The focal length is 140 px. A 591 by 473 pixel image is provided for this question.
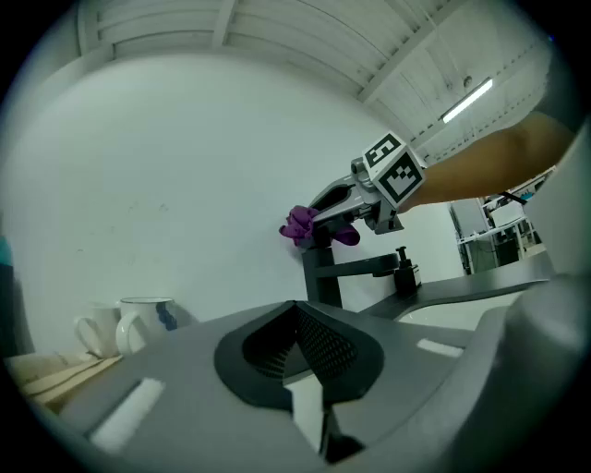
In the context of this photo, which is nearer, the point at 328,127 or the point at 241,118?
the point at 241,118

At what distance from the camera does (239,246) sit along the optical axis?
0.793ft

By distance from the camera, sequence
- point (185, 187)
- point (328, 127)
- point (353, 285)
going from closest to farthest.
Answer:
point (185, 187), point (353, 285), point (328, 127)

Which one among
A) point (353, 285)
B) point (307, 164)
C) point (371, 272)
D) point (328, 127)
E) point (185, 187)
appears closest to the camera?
point (371, 272)

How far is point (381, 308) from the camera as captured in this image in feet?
0.92

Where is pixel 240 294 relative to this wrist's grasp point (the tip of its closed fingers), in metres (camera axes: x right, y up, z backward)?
(-0.103, -0.048, -0.108)

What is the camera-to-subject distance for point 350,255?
1.112ft

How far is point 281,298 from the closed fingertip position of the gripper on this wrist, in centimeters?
15.2

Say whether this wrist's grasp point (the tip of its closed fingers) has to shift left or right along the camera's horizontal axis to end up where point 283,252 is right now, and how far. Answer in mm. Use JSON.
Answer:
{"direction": "left", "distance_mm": 32}

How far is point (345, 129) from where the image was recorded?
576 mm

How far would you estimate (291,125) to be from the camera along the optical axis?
16.40 inches

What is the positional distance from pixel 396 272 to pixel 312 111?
0.75m

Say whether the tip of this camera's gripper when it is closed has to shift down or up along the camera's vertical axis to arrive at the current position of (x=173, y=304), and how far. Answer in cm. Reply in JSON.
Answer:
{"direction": "down", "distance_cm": 5.7}

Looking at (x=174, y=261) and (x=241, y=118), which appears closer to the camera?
(x=174, y=261)

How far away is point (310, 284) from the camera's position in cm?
21.9

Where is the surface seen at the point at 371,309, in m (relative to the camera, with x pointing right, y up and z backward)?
(0.188, -0.184, -0.297)

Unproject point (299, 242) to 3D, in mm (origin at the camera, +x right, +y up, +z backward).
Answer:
(6, -13, -243)

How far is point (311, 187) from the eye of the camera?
1.161 ft

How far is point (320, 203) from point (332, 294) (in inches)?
6.41

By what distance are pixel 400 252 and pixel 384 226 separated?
260mm

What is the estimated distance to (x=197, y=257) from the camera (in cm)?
20.6

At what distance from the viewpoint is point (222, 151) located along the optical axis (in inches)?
11.07

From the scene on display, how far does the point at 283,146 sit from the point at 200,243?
334 millimetres

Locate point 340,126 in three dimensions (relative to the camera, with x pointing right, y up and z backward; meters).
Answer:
(0.218, 0.537, -0.567)

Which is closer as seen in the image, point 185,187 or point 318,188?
point 185,187

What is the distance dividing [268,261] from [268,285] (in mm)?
44

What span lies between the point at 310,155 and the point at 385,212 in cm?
30.5
